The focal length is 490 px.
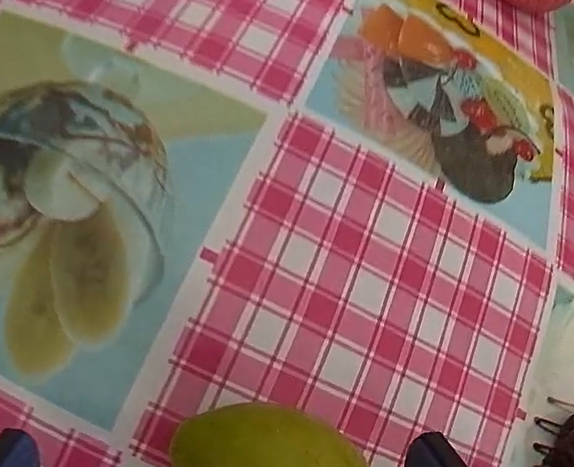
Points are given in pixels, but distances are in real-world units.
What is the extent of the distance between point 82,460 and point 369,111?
15.0 cm

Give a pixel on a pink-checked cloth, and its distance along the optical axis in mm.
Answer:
(372, 276), 157 mm

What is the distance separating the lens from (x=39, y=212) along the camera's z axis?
0.133m

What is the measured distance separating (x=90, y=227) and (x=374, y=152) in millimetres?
100

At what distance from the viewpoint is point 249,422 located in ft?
0.345

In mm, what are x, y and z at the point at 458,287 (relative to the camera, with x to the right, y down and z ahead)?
(61, 18, 166)

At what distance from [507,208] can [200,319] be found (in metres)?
0.128

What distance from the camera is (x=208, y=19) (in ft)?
0.569

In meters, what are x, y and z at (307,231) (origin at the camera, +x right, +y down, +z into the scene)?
(0.006, -0.001, 0.156)

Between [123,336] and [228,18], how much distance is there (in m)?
0.124

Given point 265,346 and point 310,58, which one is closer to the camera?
point 265,346

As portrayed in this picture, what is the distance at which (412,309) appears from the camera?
0.158 m

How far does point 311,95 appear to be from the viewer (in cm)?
17.4

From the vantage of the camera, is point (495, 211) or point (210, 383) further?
point (495, 211)

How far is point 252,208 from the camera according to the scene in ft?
0.502

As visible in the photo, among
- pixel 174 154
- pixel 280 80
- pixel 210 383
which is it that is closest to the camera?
pixel 210 383

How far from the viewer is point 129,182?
0.474 ft

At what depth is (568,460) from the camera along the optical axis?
15.0cm
